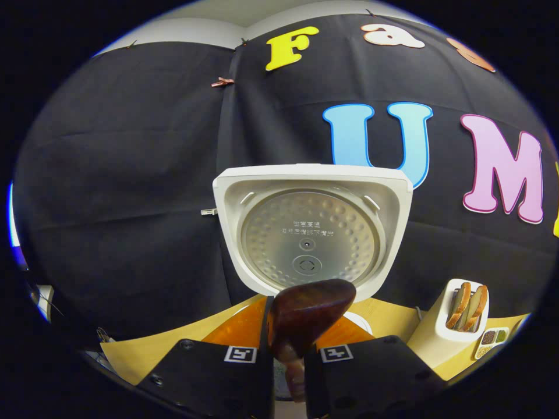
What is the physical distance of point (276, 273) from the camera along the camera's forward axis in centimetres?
27.5

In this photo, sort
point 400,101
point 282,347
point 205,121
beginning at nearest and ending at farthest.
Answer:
point 282,347
point 400,101
point 205,121

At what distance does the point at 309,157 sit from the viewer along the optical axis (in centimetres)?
57.5

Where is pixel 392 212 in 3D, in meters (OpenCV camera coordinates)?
(0.122, 0.003, 0.178)

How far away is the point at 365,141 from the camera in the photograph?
464mm

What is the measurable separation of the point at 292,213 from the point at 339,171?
77 mm

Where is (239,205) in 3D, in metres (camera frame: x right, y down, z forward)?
(-0.051, -0.006, 0.234)

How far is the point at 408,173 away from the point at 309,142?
0.321 metres

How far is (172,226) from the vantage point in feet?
2.175

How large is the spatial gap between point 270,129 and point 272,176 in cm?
54.0

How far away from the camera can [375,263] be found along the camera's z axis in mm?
211

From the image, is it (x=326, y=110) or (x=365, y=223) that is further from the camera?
(x=326, y=110)

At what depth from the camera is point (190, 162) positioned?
70.0cm

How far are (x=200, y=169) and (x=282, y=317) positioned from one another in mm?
790

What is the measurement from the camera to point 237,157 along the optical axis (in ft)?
2.449

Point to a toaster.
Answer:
[453, 326]

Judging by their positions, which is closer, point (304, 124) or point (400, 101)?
point (400, 101)

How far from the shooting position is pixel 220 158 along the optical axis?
761mm
